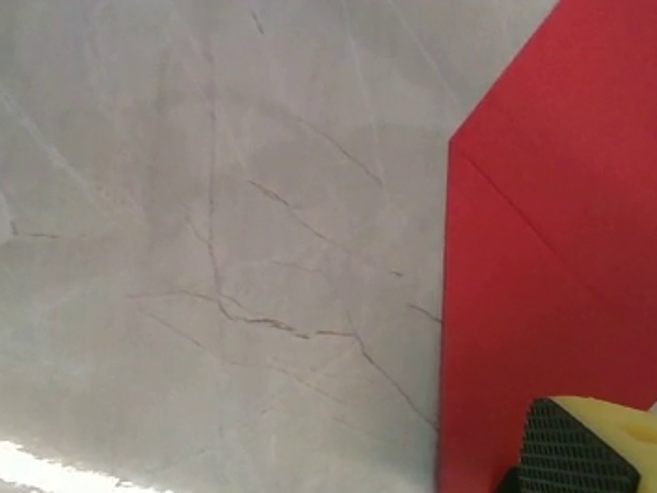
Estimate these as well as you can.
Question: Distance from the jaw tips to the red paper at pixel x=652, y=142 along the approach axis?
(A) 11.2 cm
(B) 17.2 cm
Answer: (A) 11.2 cm

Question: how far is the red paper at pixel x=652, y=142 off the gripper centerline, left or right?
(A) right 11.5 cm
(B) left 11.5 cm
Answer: (A) right 11.5 cm

